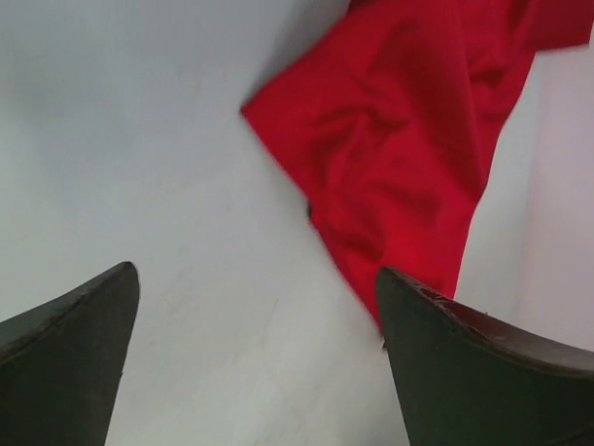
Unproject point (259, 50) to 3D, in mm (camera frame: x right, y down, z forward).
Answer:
(-20, -89, 216)

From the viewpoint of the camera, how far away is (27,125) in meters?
0.152

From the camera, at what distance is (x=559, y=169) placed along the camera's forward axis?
51.5cm

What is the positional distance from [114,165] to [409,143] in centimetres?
22.1

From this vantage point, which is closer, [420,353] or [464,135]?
[420,353]

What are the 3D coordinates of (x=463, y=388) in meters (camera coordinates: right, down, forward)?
(0.034, 0.034, 0.088)

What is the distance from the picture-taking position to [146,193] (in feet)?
0.638

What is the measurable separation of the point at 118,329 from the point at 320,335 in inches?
8.69

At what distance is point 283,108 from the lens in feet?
0.749

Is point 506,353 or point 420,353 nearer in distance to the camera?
point 506,353

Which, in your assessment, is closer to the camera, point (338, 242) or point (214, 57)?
point (214, 57)

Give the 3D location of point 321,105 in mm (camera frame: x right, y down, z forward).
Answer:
(13, -67, 243)

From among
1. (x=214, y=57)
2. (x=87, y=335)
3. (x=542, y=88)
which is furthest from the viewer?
(x=542, y=88)

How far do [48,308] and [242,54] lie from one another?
15.8cm

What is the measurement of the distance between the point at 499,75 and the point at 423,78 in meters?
0.127

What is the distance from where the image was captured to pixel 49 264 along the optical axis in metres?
0.172

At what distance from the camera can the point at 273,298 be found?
0.277 meters

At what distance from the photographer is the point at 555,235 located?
0.560 meters

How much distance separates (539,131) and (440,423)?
0.497 metres

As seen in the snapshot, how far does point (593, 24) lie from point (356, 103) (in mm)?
283

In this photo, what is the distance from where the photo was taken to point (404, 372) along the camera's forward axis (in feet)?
0.398

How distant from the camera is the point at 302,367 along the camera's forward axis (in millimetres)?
324

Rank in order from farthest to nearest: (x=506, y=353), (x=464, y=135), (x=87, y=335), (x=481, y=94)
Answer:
(x=481, y=94), (x=464, y=135), (x=87, y=335), (x=506, y=353)
